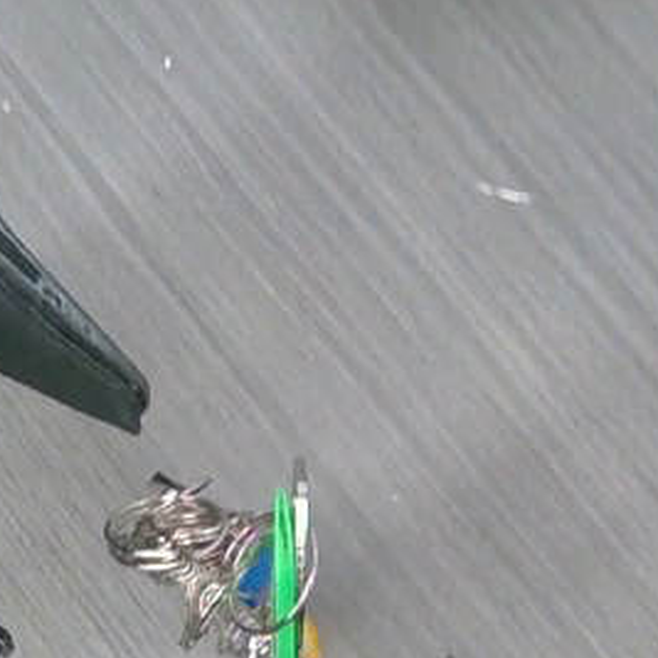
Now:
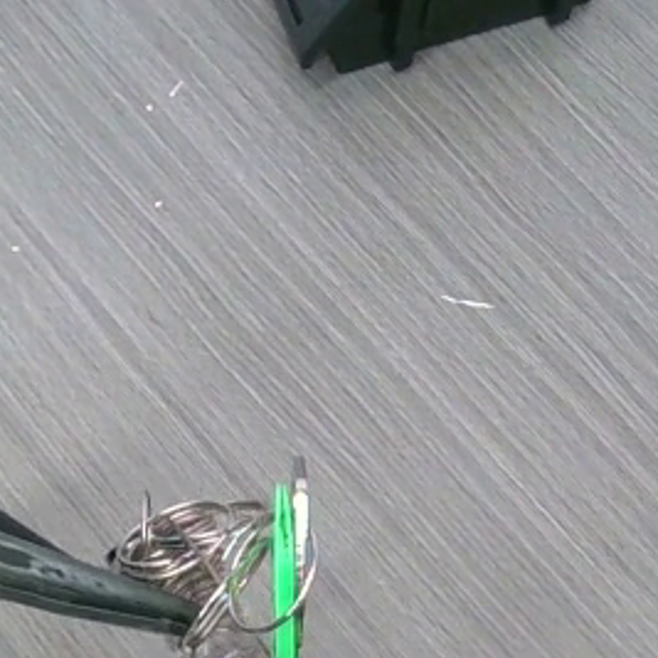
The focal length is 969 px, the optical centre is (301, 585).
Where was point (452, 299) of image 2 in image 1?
[488, 189]
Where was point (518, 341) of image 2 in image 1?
[558, 240]
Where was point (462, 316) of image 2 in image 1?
[497, 209]
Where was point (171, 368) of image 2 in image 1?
[176, 251]
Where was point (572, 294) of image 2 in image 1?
[620, 190]
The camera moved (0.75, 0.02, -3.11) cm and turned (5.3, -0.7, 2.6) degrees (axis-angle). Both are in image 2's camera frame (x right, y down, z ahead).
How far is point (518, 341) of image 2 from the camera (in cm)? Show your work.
In image 1: (558, 240)
Lens distortion: small
Without the rotation = (558, 240) rotated by (-5.3, 0.7, -2.6) degrees = (550, 326)
Parallax in x = 550 - 518 = 32 px
Pixels from centre = 550 - 301 = 249 px
Depth = (focal length × move right - pixels from centre × move ahead) / parallax = (969 × 0.75 - 249 × (-3.11)) / 32 = (726.75 - (-774.39)) / 32 = 1501.14 / 32 = 46.9 cm
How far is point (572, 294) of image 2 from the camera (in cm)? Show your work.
In image 1: (620, 190)
Lens distortion: small
Without the rotation = (620, 190) rotated by (-5.3, 0.7, -2.6) degrees = (607, 276)
Parallax in x = 607 - 572 = 35 px
Pixels from centre = 607 - 301 = 306 px
Depth = (focal length × move right - pixels from centre × move ahead) / parallax = (969 × 0.75 - 306 × (-3.11)) / 35 = (726.75 - (-951.66)) / 35 = 1678.41 / 35 = 48.0 cm
